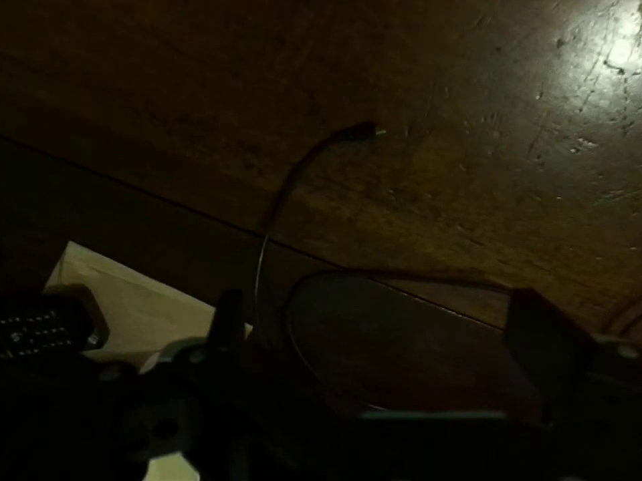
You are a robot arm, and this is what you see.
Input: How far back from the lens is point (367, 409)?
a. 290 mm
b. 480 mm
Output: b
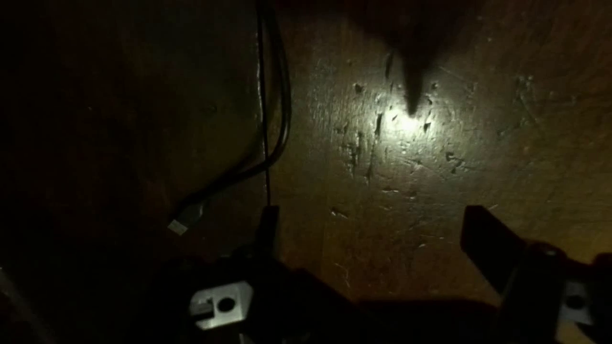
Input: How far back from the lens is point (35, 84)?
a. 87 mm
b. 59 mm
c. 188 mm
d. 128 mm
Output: c
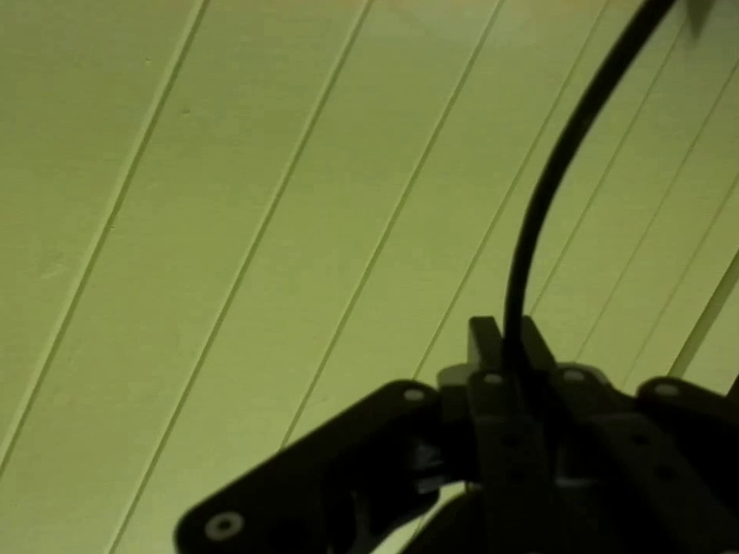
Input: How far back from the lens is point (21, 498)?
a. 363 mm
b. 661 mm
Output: a
